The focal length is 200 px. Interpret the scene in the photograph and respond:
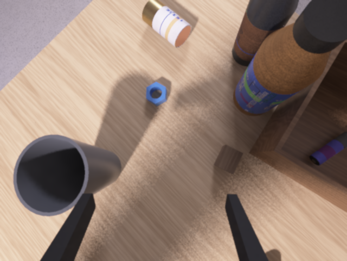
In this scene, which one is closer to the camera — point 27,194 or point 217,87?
point 27,194

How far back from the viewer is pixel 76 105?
0.291 metres

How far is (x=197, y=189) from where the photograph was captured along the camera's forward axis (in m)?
0.260

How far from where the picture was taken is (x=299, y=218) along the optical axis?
244mm

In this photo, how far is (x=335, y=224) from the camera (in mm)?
240

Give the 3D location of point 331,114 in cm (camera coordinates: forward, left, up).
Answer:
(25.3, -19.5, 2.0)

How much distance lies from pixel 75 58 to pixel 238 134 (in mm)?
256

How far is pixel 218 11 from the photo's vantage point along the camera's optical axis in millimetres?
289

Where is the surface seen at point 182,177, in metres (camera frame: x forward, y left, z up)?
(0.264, -0.012, -0.060)

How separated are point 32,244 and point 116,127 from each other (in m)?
0.190

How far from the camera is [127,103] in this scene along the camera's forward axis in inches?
11.18

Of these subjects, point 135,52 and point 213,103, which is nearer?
point 213,103

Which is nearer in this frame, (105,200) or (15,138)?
(105,200)

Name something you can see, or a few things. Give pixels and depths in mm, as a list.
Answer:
- bottle (291, 57): 139 mm
- block (228, 159): 236 mm
- cup (61, 173): 225 mm
- nut (154, 88): 276 mm
- battery (329, 150): 235 mm

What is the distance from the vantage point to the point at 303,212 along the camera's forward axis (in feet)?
0.803

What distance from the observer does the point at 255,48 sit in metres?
0.230

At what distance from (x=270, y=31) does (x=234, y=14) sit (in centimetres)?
11.1

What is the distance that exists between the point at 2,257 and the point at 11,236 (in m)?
0.029
